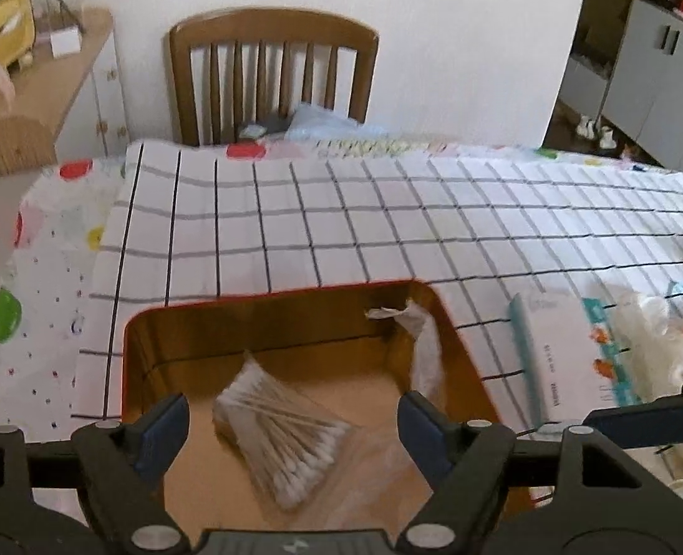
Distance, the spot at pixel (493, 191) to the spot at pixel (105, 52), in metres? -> 0.757 m
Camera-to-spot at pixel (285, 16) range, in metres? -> 0.869 m
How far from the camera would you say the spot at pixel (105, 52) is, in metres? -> 0.750 m
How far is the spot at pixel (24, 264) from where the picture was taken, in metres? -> 0.327 m
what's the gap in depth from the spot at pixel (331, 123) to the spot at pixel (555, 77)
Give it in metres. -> 0.296 m
